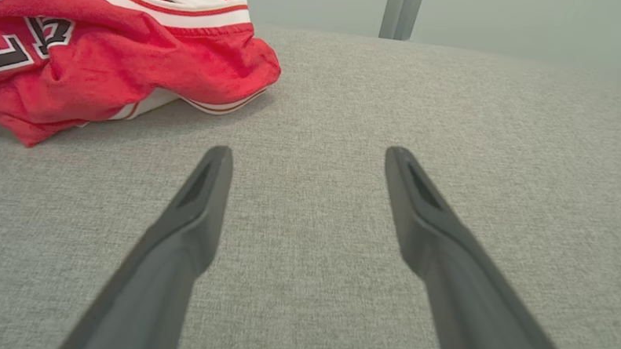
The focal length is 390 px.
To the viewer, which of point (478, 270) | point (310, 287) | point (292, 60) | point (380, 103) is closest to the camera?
point (478, 270)

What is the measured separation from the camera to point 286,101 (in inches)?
11.63

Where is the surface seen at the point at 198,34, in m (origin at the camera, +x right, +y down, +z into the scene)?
(-0.077, -0.096, 0.253)

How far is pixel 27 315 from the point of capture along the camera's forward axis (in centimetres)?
16.4

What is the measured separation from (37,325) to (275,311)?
10.2cm

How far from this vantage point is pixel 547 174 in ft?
0.90

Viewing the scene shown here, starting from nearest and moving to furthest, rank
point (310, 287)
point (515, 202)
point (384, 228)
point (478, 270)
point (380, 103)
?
point (478, 270) < point (310, 287) < point (384, 228) < point (515, 202) < point (380, 103)

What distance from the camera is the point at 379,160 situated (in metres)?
0.26

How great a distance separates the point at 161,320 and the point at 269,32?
38.4cm

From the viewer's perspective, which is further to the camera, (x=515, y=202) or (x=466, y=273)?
(x=515, y=202)

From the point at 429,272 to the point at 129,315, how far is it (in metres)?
0.06

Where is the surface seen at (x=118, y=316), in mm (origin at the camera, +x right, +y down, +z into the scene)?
(-31, 23, 62)

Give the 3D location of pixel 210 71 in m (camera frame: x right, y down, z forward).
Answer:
(-0.067, -0.068, 0.247)

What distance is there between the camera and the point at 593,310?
20.7cm

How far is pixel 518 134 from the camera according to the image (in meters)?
0.31

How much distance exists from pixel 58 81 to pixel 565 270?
30.1 centimetres

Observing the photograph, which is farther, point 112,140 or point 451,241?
point 112,140

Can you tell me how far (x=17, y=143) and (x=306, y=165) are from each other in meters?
0.18

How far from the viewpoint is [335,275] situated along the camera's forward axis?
0.20 meters

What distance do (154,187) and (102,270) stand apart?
0.176 feet

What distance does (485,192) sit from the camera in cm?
25.4

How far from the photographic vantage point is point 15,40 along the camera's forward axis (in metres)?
0.21

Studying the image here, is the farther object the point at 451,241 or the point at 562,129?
the point at 562,129
